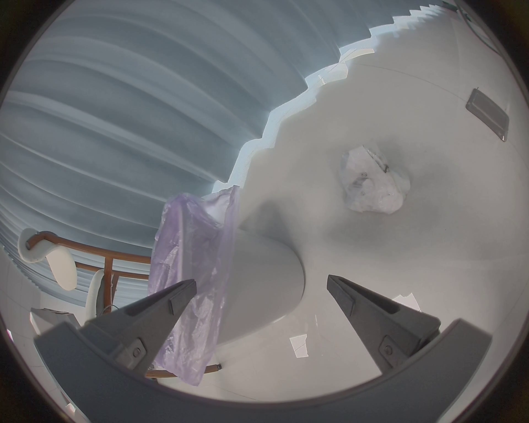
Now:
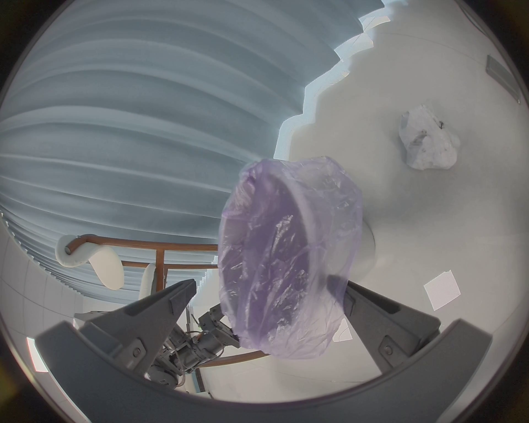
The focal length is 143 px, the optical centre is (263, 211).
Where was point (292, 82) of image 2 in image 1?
[257, 106]
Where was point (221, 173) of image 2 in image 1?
[177, 187]
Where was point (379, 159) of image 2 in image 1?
[321, 195]
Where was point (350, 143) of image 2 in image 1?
[297, 176]
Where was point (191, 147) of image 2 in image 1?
[150, 157]
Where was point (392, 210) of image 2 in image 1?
[326, 249]
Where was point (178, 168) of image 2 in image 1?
[134, 177]
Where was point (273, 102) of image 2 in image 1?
[234, 123]
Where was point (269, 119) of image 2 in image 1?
[229, 140]
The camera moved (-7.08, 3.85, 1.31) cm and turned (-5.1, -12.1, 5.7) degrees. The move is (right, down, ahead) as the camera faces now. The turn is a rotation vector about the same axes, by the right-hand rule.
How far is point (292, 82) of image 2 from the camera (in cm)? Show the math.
Same point in image 1: (257, 106)
Lens distortion: too large to triangulate
Depth ≈ 39.0 cm
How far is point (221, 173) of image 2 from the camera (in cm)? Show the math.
Same point in image 1: (177, 187)
Lens distortion: too large to triangulate
Depth ≈ 55.5 cm
